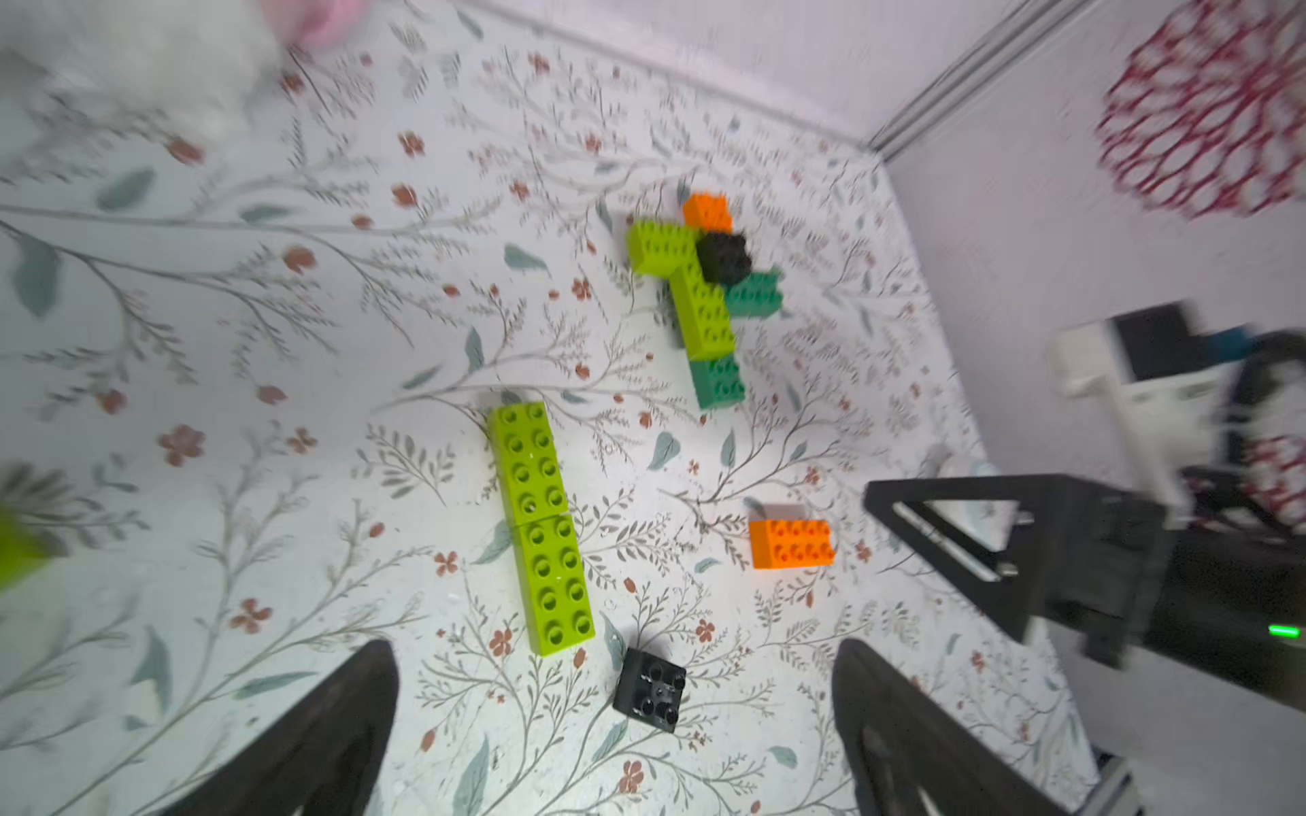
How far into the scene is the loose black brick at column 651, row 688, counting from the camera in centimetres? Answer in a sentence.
Relative to the camera, the loose black brick at column 651, row 688 sits at a depth of 26.1 cm.

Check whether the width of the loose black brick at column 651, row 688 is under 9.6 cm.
Yes.

